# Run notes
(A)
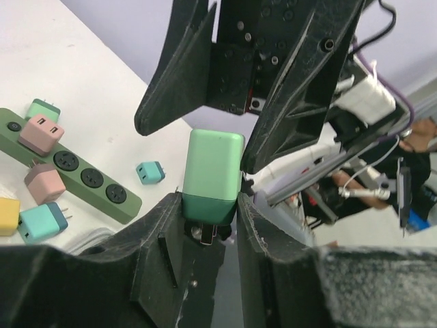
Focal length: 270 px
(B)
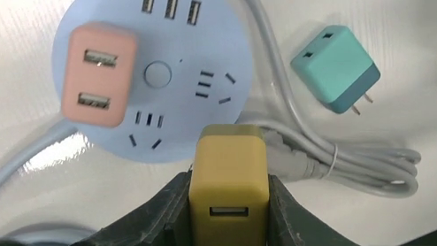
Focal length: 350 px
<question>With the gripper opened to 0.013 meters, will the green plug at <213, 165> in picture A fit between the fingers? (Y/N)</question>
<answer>N</answer>
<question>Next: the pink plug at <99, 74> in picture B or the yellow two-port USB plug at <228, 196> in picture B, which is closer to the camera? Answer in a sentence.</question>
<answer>Comparing how far the pink plug at <99, 74> in picture B and the yellow two-port USB plug at <228, 196> in picture B are from the camera, the nearer is the yellow two-port USB plug.</answer>
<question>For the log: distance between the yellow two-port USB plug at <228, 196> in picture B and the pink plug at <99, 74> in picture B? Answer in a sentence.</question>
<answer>The segment joining the yellow two-port USB plug at <228, 196> in picture B and the pink plug at <99, 74> in picture B has a length of 0.076 meters.</answer>
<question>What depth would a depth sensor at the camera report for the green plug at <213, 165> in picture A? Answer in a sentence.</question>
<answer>Measured from the camera, the green plug at <213, 165> in picture A is 0.125 meters away.</answer>
